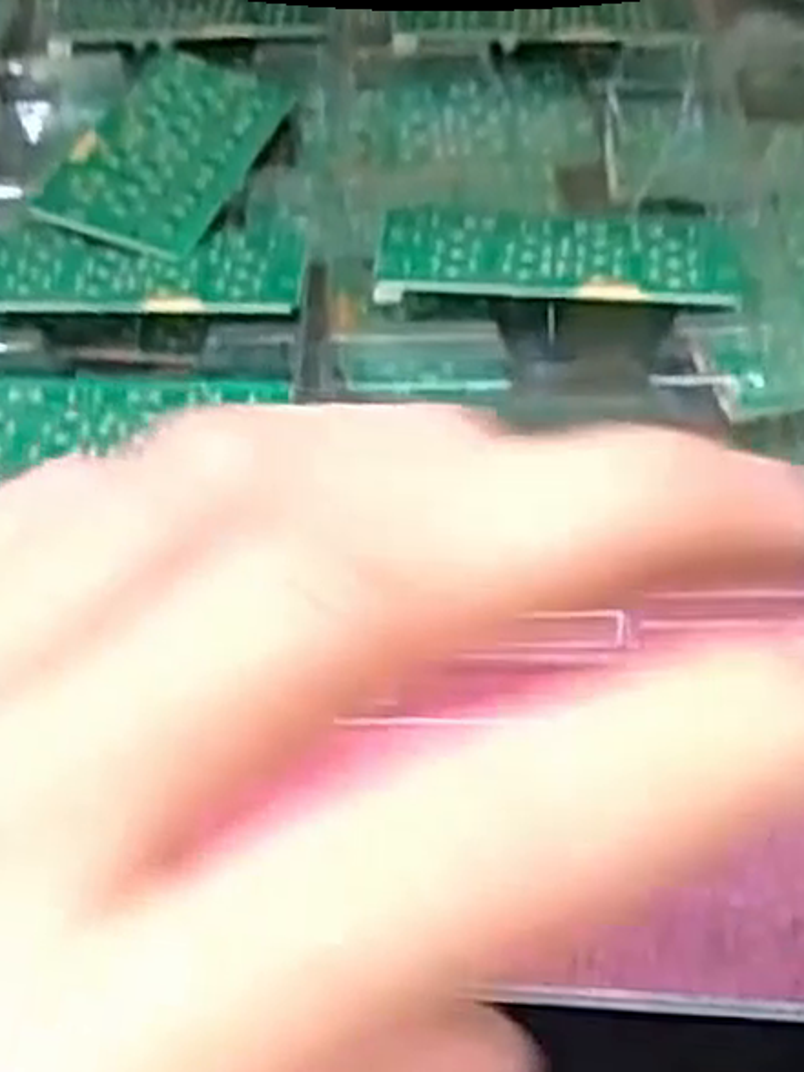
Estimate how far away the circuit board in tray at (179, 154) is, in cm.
43.5
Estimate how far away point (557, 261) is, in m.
0.384
